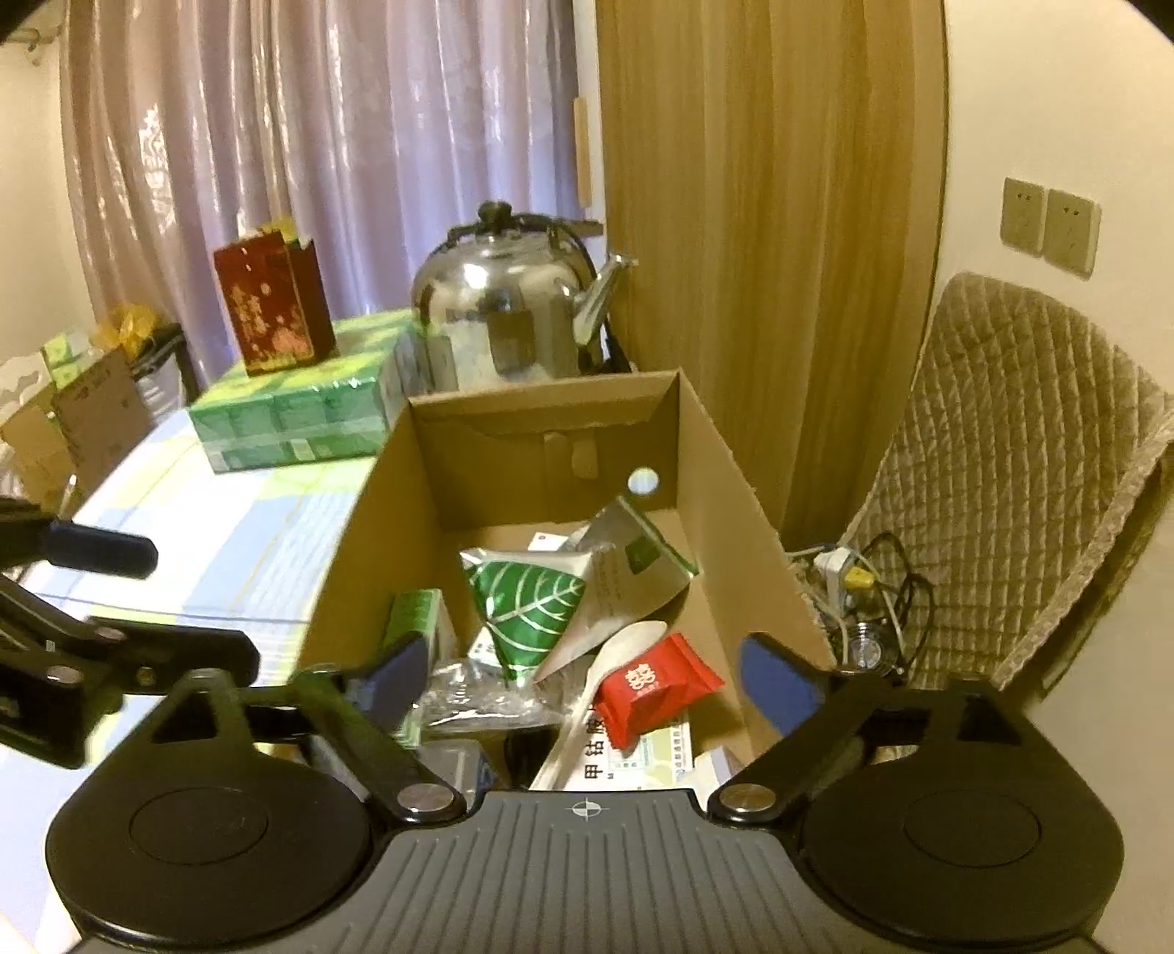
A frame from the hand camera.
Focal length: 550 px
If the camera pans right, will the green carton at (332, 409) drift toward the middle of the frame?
no

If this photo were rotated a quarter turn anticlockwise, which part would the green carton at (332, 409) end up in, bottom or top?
bottom

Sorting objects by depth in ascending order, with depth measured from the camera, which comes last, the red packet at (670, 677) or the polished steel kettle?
the polished steel kettle

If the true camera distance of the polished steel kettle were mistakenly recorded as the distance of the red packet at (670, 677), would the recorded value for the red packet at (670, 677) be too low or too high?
too high

